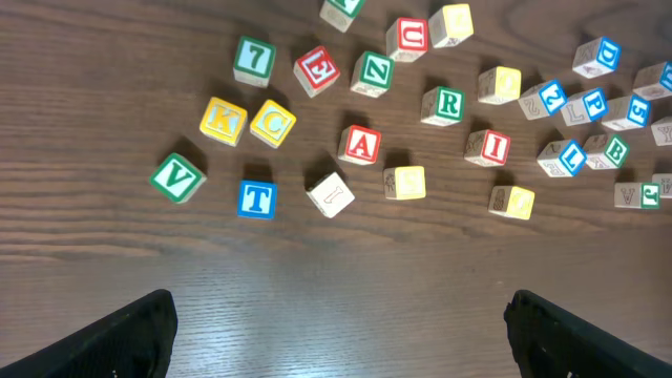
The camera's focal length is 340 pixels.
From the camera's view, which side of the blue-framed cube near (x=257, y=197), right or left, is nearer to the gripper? Right
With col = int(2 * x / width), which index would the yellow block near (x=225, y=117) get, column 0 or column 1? Column 0
